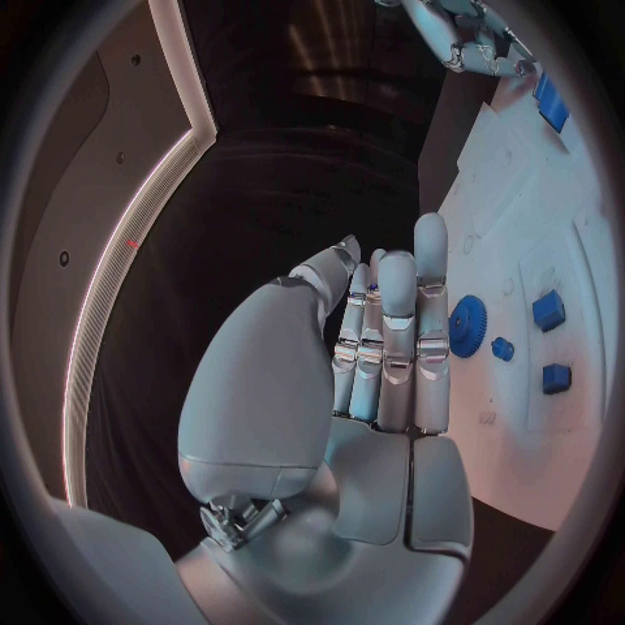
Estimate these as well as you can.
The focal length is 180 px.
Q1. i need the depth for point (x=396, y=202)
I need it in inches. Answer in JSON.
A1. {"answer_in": 31.5}

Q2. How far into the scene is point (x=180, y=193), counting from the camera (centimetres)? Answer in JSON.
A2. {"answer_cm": 92.9}

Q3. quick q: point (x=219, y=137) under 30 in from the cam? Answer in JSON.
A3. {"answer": false}

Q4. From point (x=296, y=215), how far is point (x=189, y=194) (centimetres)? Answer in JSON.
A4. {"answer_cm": 80.7}

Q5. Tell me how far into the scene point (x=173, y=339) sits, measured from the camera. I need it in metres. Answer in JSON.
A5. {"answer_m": 0.686}

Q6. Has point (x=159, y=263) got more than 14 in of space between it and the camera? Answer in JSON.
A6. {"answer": true}

